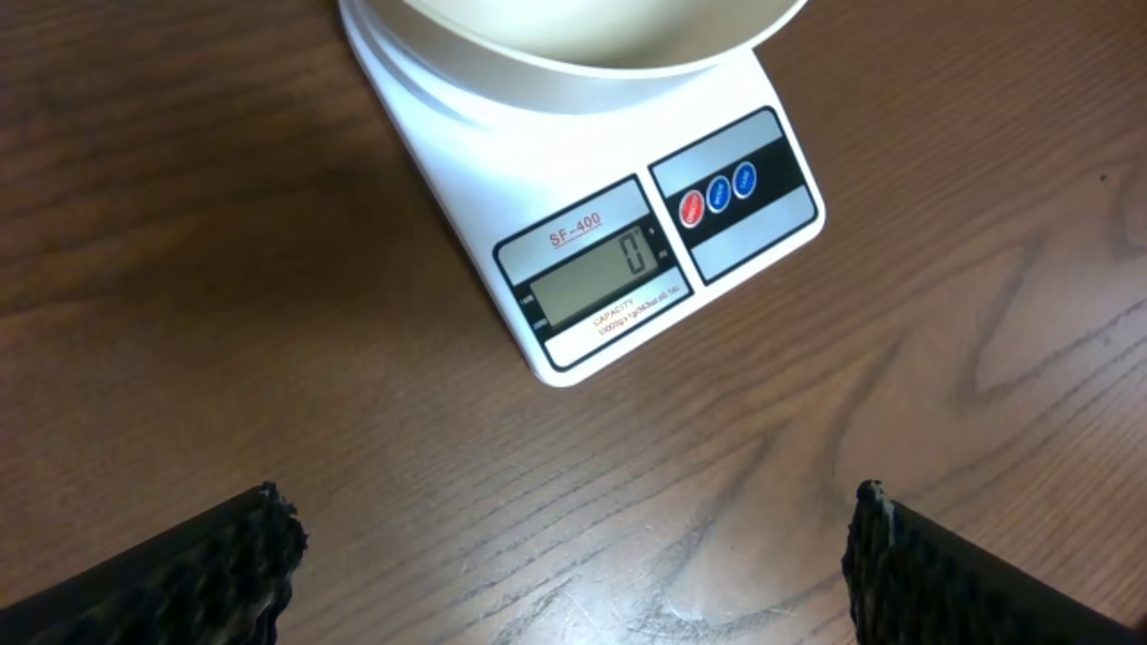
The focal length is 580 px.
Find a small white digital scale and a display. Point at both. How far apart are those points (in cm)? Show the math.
Small white digital scale: pixel (622, 208), depth ≈ 23.1 cm
Display: pixel (612, 267), depth ≈ 23.0 cm
Gap in the image plane ≈ 2.4 cm
Depth gap = 23.1 - 23.0 = 0.1 cm
Total distance = √(gap in the image plane² + depth gap²) = √(2.4² + 0.1²) = 2.4 cm
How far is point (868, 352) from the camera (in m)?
0.276
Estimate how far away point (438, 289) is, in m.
0.230
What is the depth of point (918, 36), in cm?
30.6
